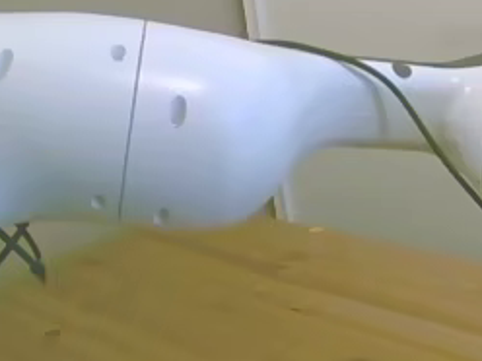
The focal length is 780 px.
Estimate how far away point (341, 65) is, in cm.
49.5
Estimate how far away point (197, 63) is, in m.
0.374
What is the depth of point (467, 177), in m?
0.522
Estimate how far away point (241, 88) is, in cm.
37.6
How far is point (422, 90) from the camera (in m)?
0.519
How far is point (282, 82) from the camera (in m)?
0.397
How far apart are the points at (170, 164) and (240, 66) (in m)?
0.060
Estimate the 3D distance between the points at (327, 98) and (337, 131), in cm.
3.3
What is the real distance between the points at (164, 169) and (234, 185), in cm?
3.5
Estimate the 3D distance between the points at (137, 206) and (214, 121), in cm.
5.8
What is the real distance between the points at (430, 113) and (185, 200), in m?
0.213
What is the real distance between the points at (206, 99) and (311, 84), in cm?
9.3
